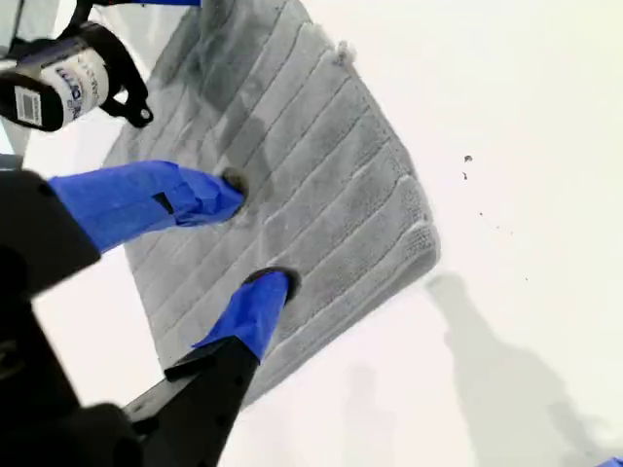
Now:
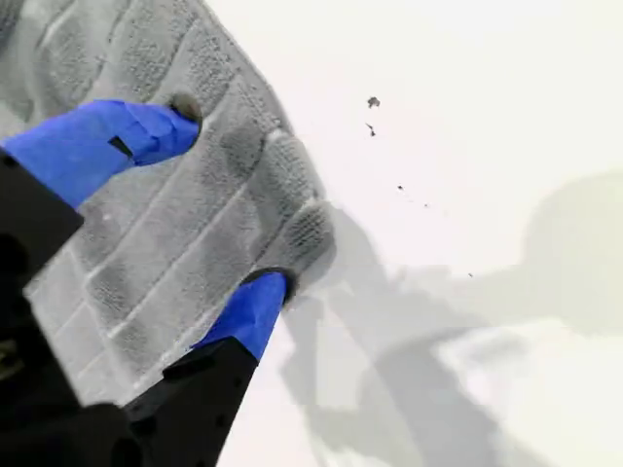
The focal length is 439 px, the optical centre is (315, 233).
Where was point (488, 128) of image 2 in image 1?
[544, 177]
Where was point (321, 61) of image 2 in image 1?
[437, 131]
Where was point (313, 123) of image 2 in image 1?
[426, 169]
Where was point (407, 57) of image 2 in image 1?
[493, 131]
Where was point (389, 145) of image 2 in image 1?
[476, 185]
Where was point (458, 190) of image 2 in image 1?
[521, 217]
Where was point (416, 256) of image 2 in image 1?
[488, 264]
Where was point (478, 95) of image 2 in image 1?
[539, 156]
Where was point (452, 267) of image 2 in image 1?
[513, 273]
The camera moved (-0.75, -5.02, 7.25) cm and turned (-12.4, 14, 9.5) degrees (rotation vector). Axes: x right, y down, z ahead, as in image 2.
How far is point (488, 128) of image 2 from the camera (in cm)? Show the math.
In image 1: (544, 177)
Lens distortion: small
With the camera's turn undone = (544, 177) rotated by (12.4, -14, -9.5) degrees = (411, 58)
Parallax in x = 411 − 488 = -77 px
Pixels from centre = 411 − 315 = 96 px
Depth = (focal length × move right − pixels from centre × move ahead) ÷ parallax = (439 × (-0.75) − 96 × 7.25) ÷ (-77) = (-329.25 − 696) ÷ (-77) = -1025.25 ÷ (-77) = 13.3 cm
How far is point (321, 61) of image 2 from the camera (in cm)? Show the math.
In image 1: (437, 131)
Lens distortion: small
With the camera's turn undone = (437, 131) rotated by (12.4, -14, -9.5) degrees = (305, 18)
Parallax in y = 18 − 61 = -43 px
Pixels from centre = 18 − 233 = -215 px
Depth = (focal length × move down − pixels from centre × move ahead) ÷ parallax = (439 × (-5.02) − (-215) × 7.25) ÷ (-43) = (-2203.78 − (-1558.75)) ÷ (-43) = -645.03 ÷ (-43) = 15.0 cm
